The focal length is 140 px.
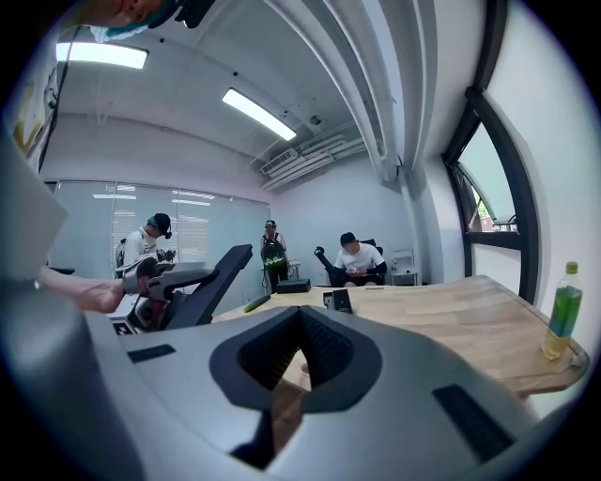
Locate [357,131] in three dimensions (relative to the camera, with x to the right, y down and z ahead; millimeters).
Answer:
(977, -1856, 2094)

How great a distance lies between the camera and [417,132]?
943 millimetres

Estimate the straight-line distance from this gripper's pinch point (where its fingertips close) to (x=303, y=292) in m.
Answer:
0.94

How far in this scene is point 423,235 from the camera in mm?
1794

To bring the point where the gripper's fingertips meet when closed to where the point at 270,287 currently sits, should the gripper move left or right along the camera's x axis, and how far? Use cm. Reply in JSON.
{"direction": "left", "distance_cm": 56.3}

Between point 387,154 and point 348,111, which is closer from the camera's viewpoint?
point 387,154

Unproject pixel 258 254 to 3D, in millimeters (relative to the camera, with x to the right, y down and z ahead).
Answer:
(-1040, 422, 3293)

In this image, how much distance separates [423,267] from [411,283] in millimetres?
354

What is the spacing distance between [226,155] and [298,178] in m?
1.84

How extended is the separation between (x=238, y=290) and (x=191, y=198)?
2.10 metres

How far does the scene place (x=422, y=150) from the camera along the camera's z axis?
1024 millimetres

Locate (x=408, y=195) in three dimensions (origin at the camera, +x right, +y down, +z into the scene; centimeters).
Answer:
(153.3, -58.4, 172.0)

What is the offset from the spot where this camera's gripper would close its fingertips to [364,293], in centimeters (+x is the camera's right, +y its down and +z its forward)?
(37.0, 27.9, 64.6)

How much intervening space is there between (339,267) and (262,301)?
117.6 centimetres

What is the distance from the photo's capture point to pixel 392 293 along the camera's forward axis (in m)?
0.66

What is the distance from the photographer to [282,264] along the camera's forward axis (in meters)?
2.23

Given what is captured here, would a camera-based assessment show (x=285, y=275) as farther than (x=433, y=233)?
Yes

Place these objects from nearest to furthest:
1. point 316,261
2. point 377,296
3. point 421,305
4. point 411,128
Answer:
point 421,305 → point 377,296 → point 411,128 → point 316,261

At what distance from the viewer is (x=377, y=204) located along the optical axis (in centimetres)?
241.5

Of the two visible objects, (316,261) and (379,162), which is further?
(316,261)

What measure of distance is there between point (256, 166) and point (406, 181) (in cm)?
346.5

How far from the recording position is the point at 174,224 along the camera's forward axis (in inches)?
79.07

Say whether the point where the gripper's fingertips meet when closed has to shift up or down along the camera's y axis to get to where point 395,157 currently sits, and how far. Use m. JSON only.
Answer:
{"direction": "up", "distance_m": 1.006}

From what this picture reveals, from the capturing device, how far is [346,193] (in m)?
2.74

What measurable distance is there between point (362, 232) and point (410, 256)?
3.172 feet

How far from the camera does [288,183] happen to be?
11.875ft

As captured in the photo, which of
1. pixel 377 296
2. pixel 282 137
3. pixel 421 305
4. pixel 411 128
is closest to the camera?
pixel 421 305
